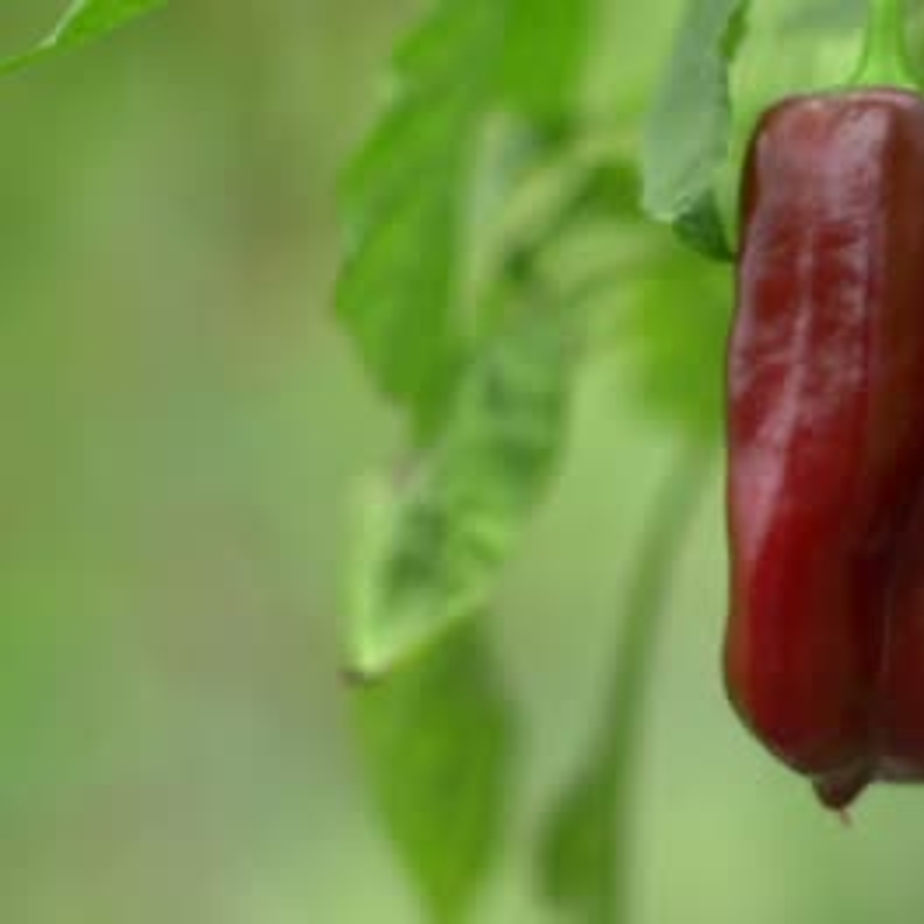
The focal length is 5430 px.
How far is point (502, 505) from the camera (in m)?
0.949
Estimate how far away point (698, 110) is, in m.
0.787
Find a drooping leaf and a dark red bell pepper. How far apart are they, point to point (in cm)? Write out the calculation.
Drooping leaf: at (463, 495), depth: about 94.7 cm
Dark red bell pepper: at (873, 435), depth: about 80.1 cm
Gap across the image: about 7.1 cm
Depth gap = 94.7 - 80.1 = 14.6 cm
Total distance = sqrt(gap across the image^2 + depth gap^2) = sqrt(7.1^2 + 14.6^2) = 16.2 cm
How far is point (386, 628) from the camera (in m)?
0.938
